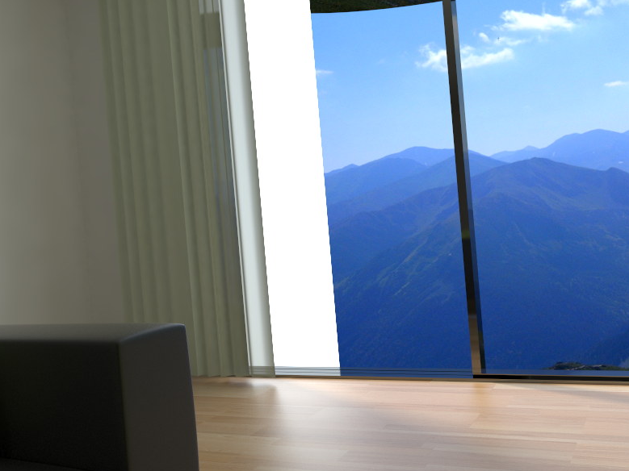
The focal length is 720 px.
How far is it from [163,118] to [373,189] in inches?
232

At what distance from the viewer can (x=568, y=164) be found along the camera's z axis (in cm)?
914

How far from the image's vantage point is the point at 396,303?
32.0 feet

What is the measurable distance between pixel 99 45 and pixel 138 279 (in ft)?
4.87

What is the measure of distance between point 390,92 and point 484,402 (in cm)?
712

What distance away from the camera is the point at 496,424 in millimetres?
2775

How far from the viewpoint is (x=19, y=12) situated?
4.18 m

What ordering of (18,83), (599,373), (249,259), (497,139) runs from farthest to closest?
(497,139) → (18,83) → (249,259) → (599,373)

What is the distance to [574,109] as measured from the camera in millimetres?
9084

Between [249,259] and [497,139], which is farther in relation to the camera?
[497,139]

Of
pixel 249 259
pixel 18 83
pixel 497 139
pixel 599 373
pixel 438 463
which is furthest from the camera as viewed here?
pixel 497 139

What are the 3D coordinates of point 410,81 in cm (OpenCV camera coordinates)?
(129, -209, 967)

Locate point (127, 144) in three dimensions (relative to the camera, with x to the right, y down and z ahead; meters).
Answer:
(-1.11, -0.54, 4.22)

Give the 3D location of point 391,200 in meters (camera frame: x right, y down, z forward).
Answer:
(1.04, -0.48, 9.72)

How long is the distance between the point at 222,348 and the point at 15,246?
132 cm

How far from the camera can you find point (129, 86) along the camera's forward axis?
13.7 ft

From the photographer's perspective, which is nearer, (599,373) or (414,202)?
(599,373)

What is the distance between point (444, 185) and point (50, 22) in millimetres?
6257

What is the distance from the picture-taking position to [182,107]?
4.06 metres

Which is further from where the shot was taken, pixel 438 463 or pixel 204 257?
pixel 204 257

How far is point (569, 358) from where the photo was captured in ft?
30.3

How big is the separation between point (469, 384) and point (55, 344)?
237cm

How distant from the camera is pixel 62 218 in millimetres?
4380
